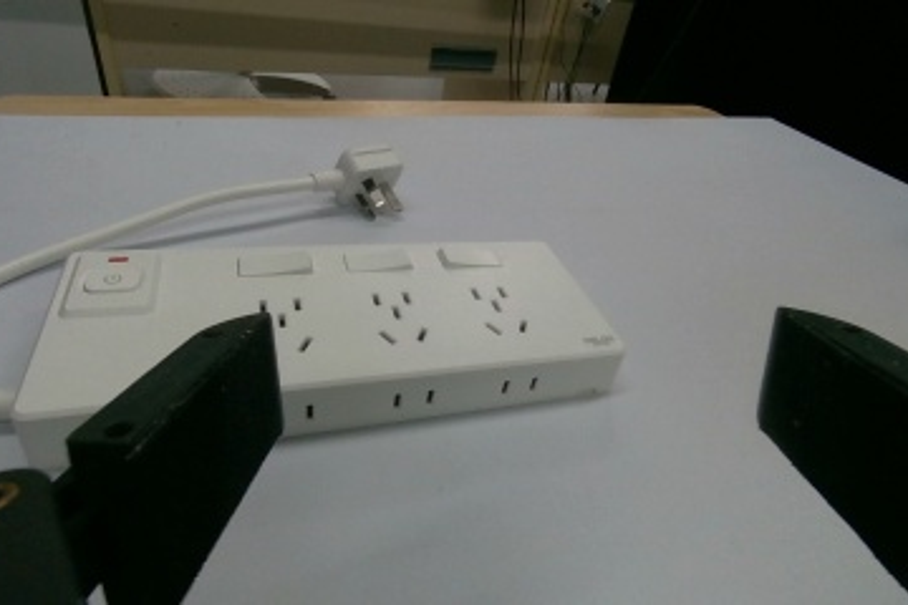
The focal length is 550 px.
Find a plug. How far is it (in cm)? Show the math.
Pixel: (369, 165)
Endpoints: (366, 147), (370, 217)
Apparent span = sqrt((370 - 366)^2 + (217 - 147)^2) = 70 px
Physical span: about 4.0 cm
Depth = focal length * physical span / apparent span = 550 * 4.0 / 70 = 31.4 cm
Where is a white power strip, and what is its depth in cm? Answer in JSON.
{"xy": [430, 331], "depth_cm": 21.8}
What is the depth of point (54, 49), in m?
1.11
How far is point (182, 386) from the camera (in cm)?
7.2
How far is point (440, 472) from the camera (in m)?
0.20
